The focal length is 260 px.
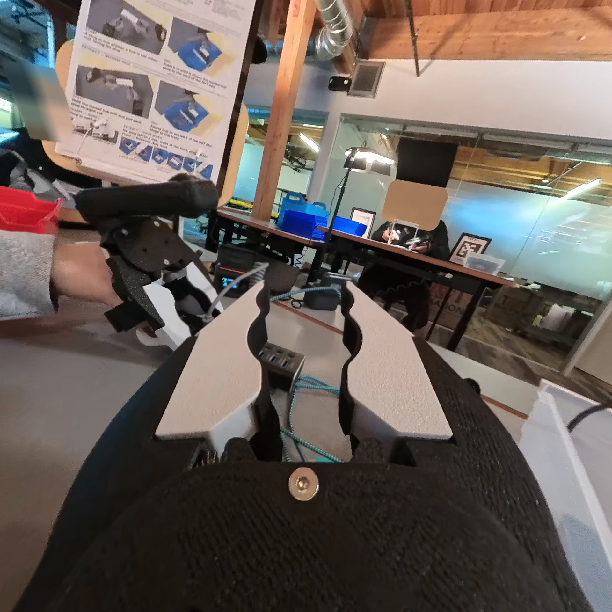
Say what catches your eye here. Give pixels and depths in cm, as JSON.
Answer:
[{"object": "red bin", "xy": [26, 212], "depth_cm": 40.4}, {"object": "white tray", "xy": [569, 457], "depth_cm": 13.7}, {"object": "small dark hub", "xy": [281, 359], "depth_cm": 28.5}, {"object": "instruction board", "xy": [149, 83], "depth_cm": 48.5}]

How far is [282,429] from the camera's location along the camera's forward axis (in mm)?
227

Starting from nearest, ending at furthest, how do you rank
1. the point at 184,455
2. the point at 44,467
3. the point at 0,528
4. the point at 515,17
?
the point at 184,455, the point at 0,528, the point at 44,467, the point at 515,17

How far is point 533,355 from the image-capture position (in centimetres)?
345.0

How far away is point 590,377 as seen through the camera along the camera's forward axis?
318.0 centimetres

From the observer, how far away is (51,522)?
0.13 m

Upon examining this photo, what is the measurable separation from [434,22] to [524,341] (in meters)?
4.44

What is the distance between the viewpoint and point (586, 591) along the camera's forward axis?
0.09 m

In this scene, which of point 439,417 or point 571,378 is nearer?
point 439,417

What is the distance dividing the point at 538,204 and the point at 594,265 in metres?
0.89

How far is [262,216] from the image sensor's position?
119.89 inches

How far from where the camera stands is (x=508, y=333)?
4.29 meters

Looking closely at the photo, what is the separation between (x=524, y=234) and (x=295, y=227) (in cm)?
291.0

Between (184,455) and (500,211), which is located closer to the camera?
(184,455)

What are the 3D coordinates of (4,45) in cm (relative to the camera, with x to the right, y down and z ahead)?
(-544.4, -470.7, 463.8)

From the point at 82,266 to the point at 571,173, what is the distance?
430.2 cm

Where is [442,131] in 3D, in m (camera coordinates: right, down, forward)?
(1.742, -2.229, 3.274)

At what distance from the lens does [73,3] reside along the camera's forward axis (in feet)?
14.01
